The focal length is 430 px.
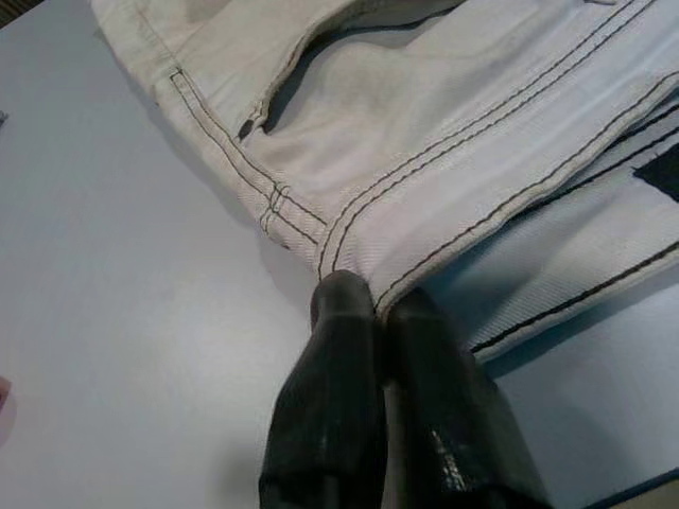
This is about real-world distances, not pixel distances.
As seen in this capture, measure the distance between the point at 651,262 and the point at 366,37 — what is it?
12.8 cm

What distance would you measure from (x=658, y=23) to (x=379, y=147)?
3.10 inches

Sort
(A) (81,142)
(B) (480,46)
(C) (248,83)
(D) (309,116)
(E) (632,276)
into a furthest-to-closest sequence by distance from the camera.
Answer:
(A) (81,142) > (C) (248,83) > (D) (309,116) > (B) (480,46) > (E) (632,276)

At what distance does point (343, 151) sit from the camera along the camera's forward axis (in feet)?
0.458

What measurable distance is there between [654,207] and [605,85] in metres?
0.036

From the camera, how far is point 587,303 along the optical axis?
3.80 inches

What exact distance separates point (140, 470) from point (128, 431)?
0.045 feet

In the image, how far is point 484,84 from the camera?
5.03 inches

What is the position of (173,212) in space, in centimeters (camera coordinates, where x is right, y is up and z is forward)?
(-7.1, 1.8, 18.1)

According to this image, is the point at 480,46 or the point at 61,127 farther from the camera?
the point at 61,127

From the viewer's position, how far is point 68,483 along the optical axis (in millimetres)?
129

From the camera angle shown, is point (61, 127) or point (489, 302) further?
point (61, 127)

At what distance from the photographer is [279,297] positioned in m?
0.133

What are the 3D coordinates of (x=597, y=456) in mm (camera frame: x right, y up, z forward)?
(50, -40, 85)

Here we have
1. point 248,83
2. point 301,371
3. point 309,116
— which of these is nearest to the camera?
point 301,371

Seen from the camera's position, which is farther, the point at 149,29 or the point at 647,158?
the point at 149,29

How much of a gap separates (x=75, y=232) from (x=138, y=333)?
3.38 inches

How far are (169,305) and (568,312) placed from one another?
12.5 centimetres

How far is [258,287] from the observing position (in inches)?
5.48

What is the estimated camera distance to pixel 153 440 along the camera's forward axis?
126 mm

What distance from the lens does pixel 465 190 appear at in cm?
10.4

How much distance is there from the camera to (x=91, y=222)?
20.4 cm

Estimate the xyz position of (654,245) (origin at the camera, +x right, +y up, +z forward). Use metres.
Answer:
(0.068, 0.002, 0.095)
